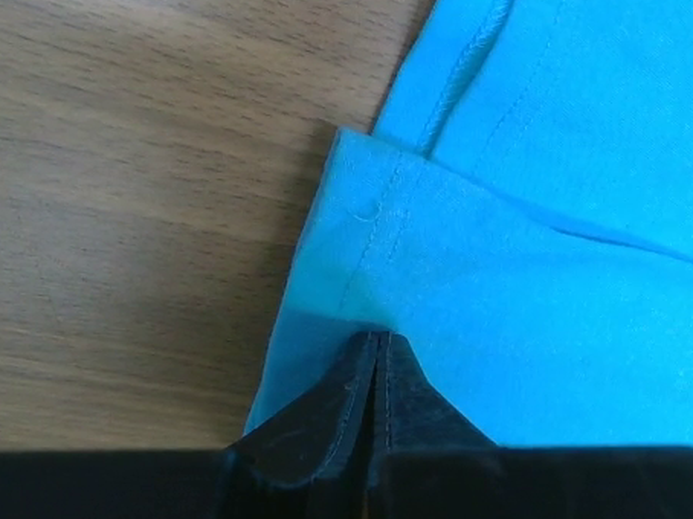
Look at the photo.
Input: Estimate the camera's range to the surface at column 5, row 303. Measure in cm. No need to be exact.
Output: 13 cm.
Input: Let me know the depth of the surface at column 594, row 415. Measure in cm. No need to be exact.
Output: 17 cm.
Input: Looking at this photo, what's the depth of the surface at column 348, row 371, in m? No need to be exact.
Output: 0.11 m.
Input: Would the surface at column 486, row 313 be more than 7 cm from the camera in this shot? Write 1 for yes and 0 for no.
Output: 1
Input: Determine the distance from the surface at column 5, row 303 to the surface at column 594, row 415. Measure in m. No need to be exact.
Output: 0.16 m.
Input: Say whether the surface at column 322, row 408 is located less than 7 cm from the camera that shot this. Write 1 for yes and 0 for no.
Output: 0
